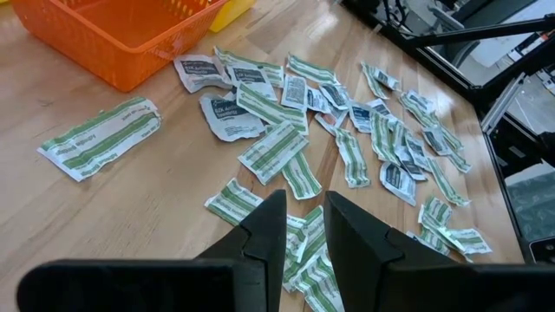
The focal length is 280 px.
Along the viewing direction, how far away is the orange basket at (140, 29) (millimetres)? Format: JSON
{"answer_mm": 282}

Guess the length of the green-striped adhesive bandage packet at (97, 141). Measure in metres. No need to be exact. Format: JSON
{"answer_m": 0.08}

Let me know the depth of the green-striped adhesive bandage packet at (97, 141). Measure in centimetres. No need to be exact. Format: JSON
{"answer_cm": 20}

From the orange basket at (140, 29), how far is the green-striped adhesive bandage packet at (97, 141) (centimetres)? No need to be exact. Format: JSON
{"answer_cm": 14}

